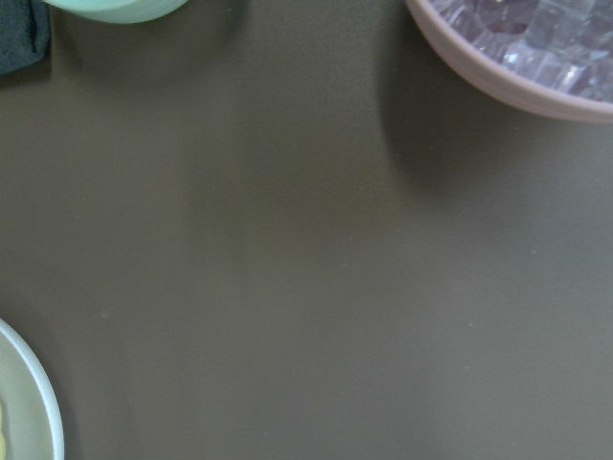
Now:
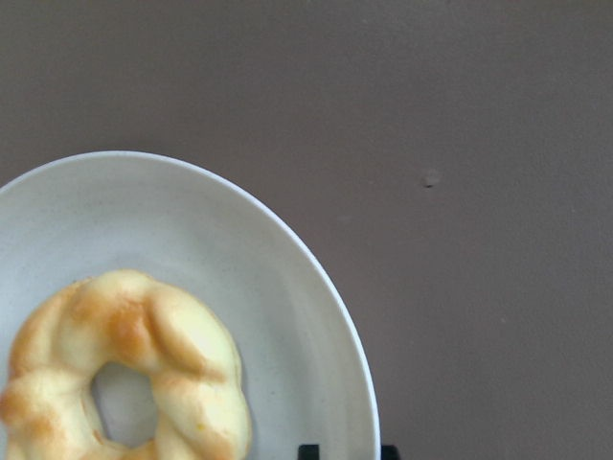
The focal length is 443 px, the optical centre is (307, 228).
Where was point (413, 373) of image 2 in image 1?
[85, 416]
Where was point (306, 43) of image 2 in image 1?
[48, 228]
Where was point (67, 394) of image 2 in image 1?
out of view
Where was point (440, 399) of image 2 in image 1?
[96, 431]
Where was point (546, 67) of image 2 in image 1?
[163, 265]
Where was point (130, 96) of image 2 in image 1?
out of view
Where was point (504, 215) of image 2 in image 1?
[135, 339]
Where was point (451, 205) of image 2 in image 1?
[111, 330]
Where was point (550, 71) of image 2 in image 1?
[164, 267]
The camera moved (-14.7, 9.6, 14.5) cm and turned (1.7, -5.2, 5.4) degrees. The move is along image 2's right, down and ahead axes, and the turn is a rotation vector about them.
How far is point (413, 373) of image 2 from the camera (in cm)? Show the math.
Same point in image 1: (85, 416)
Lens distortion: small
Corrected for the turn = (85, 416) rotated by (-1.7, 5.2, -5.4) degrees = (149, 442)
Parallax in x = 149 - 413 = -264 px
Pixels from centre = 149 - 307 = -158 px
Depth = (focal length * move right - pixels from centre * move ahead) / parallax = (443 * (-14.7) - (-158) * 14.5) / (-264) = (-6512.1 - (-2291)) / (-264) = -4221.1 / (-264) = 16.0 cm
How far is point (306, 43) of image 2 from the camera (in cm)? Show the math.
Same point in image 1: (48, 228)
Lens distortion: small
Corrected for the turn = (48, 228) rotated by (-1.7, 5.2, -5.4) degrees = (101, 262)
Parallax in y = 262 - 43 = 219 px
Pixels from centre = 262 - 228 = 34 px
Depth = (focal length * move down - pixels from centre * move ahead) / parallax = (443 * 9.6 - 34 * 14.5) / 219 = (4252.8 - 493) / 219 = 3759.8 / 219 = 17.2 cm
